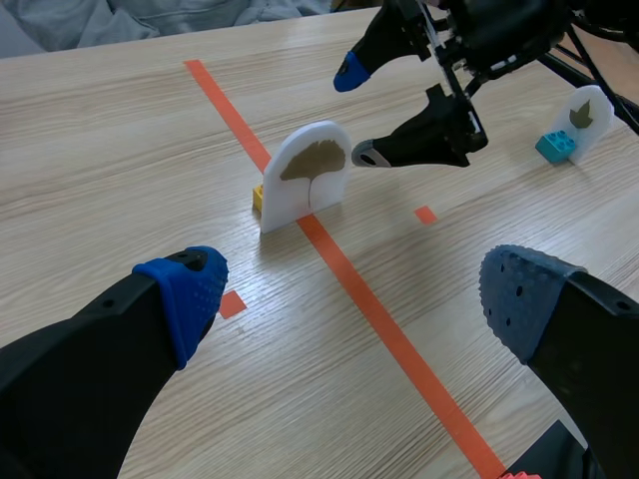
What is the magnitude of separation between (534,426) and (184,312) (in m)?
0.307

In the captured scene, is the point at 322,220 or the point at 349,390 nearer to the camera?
the point at 349,390

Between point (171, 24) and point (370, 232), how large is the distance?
52.7cm

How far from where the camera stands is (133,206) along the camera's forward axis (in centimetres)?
35.3

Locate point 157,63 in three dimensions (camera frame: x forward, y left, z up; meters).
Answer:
(0.477, 0.204, 0.228)

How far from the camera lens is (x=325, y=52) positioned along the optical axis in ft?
1.829

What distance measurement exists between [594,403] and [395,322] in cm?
24.9

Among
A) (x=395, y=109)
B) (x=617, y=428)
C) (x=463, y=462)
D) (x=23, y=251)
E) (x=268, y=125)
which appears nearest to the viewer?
(x=617, y=428)

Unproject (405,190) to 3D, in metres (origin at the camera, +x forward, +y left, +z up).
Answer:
(0.424, -0.090, 0.063)

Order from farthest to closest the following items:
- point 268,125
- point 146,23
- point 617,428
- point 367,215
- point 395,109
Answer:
point 146,23 → point 395,109 → point 268,125 → point 367,215 → point 617,428

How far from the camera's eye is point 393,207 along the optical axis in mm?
407

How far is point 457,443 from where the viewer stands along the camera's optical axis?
0.926 feet

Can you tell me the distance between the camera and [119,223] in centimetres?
34.1

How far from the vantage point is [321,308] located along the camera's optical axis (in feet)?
1.070

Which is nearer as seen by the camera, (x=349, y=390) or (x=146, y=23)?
(x=349, y=390)

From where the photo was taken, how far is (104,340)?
2.95 inches

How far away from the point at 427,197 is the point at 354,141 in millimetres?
108

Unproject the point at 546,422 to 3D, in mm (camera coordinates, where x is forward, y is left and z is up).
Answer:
(303, -175, -137)

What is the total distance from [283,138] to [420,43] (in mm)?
186

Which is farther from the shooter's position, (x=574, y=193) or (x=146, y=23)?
(x=146, y=23)

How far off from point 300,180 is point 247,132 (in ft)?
0.452

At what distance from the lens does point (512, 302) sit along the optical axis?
10.6 cm

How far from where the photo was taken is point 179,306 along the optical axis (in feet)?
0.320
